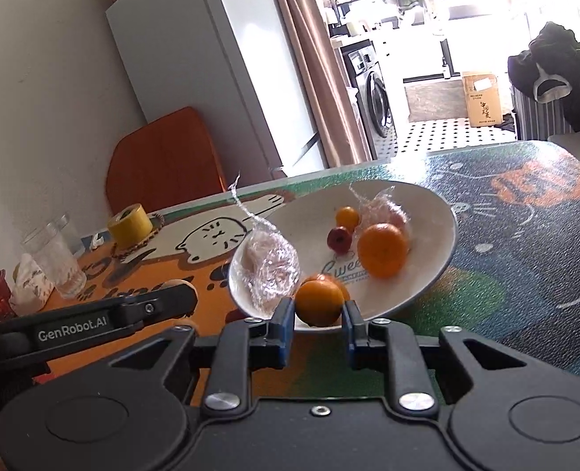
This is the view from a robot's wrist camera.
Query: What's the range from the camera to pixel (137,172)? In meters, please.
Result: about 1.072 m
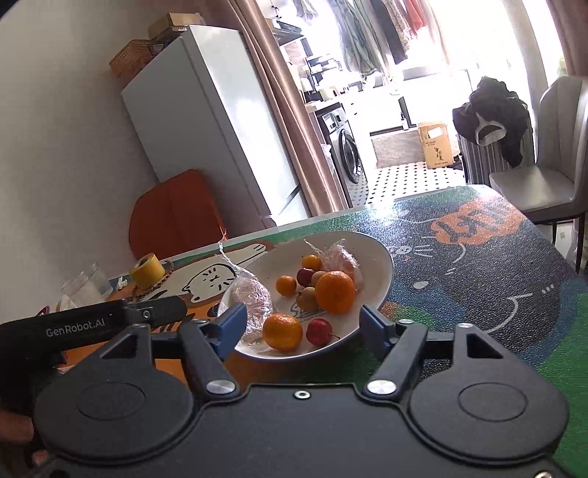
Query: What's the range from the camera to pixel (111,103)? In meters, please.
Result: about 0.936 m
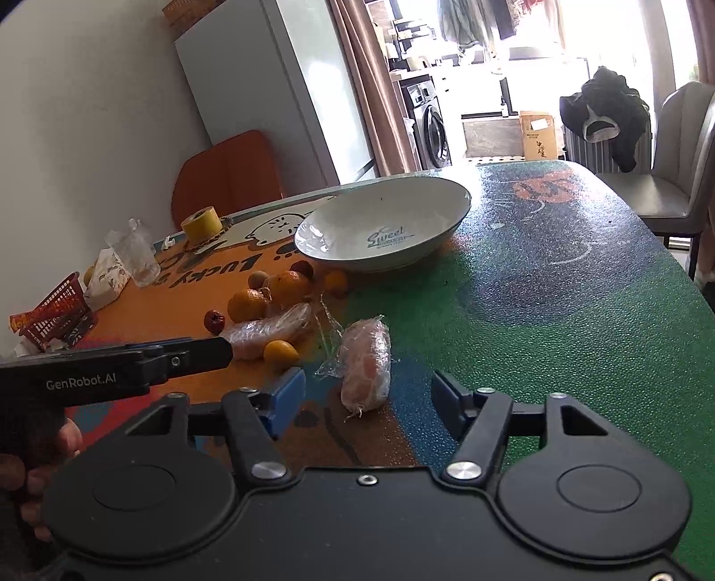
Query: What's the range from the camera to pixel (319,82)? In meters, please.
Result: about 0.968 m
